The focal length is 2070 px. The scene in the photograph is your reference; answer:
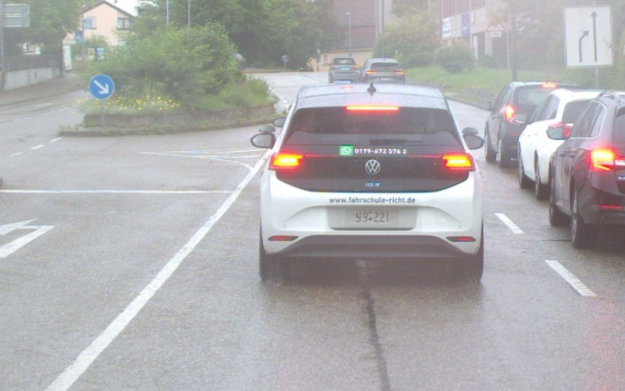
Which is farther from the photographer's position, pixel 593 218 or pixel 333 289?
pixel 593 218

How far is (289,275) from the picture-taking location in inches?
618

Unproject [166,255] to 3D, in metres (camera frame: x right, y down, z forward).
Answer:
(-1.33, 0.54, 18.97)

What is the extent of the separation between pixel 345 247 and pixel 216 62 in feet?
120

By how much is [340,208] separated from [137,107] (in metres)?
34.0

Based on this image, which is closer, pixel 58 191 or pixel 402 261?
pixel 402 261

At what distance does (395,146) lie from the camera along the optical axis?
50.9ft

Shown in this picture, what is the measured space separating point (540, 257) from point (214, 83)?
33440 mm

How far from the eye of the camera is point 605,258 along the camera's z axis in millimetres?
18881

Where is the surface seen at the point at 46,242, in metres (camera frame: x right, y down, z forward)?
(-2.57, 0.45, 20.04)

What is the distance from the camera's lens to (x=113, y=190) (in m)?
28.5

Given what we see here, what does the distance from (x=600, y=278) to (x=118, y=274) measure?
12.9 feet

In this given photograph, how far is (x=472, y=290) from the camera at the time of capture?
52.1 feet

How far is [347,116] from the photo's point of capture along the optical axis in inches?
618

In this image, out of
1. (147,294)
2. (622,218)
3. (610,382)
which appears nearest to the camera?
(610,382)

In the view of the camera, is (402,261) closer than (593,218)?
Yes

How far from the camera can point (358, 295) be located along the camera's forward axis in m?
15.6

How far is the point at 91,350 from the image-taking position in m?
12.2

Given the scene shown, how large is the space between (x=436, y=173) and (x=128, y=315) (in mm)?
2800

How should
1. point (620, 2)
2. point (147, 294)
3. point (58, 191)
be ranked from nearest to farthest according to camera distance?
point (147, 294) → point (58, 191) → point (620, 2)

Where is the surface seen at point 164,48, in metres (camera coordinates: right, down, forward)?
(-3.63, -3.59, 50.83)

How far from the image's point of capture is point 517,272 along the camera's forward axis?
57.0 feet

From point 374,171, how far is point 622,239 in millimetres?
3859
